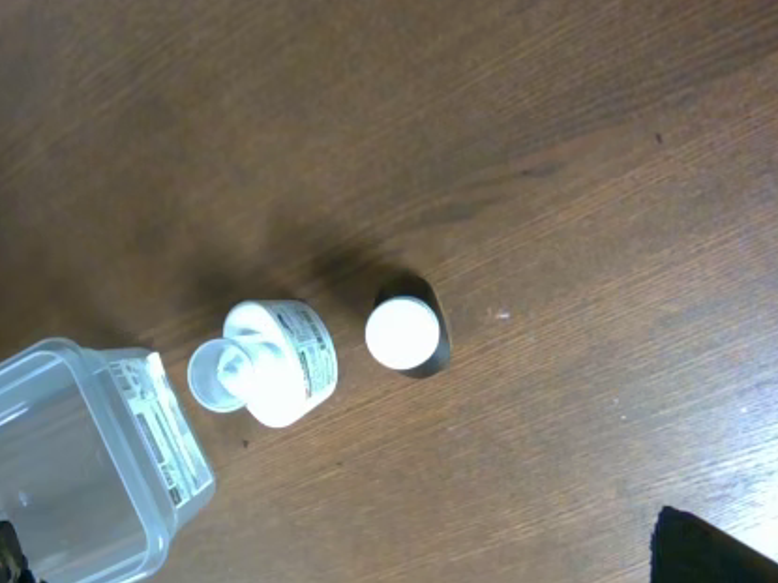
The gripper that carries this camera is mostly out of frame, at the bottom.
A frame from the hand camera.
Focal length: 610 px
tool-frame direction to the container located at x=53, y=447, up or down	Down
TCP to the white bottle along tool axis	17 cm
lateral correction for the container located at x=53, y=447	Left
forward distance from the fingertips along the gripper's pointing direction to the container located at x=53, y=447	28 cm
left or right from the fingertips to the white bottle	Left
